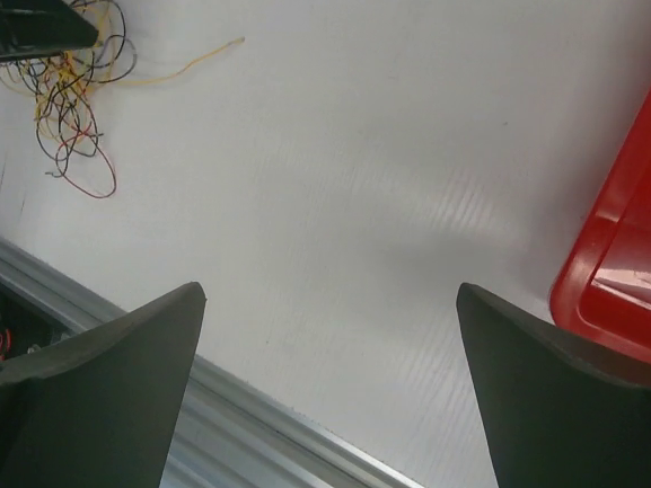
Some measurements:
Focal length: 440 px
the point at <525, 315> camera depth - 10.9 cm
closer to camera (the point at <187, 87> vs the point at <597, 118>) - the point at <597, 118>
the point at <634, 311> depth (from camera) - 25.7 cm
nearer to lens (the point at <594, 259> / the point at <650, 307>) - the point at <594, 259>
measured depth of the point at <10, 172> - 47.2 cm
